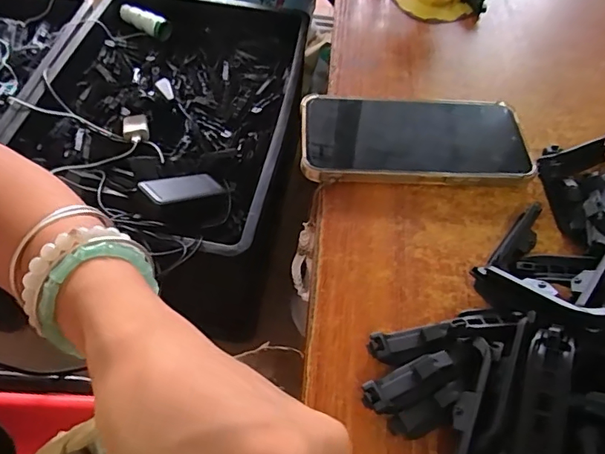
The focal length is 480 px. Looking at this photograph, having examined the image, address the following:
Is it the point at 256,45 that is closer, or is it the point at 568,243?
the point at 568,243

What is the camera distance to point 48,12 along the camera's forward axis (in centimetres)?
96.5

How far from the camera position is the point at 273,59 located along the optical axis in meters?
0.96

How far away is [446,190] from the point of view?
34.9cm

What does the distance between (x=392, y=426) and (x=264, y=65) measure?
82.7cm

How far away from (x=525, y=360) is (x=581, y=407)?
0.098 ft

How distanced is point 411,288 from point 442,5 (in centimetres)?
33.4

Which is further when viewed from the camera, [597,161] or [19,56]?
[19,56]

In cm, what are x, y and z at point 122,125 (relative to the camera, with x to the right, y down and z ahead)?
(-30.7, -17.3, 82.1)

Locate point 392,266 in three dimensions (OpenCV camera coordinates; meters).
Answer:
(0.058, 0.025, 0.310)

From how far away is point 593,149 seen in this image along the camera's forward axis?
1.208 feet

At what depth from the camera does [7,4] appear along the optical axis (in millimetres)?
981

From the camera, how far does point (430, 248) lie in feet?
1.04

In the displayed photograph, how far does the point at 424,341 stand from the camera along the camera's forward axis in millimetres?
268

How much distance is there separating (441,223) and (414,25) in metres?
0.24

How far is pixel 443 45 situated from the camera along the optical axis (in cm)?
45.8

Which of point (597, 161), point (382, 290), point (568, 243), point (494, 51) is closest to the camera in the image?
point (382, 290)

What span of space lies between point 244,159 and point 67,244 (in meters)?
0.60

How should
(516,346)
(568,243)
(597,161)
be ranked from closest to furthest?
(516,346) → (568,243) → (597,161)

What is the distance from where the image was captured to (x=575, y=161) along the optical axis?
1.157 feet

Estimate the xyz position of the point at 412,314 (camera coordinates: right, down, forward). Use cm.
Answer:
(6.6, 5.3, 29.1)

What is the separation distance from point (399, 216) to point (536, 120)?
0.548ft

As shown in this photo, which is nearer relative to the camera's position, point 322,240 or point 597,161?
point 322,240
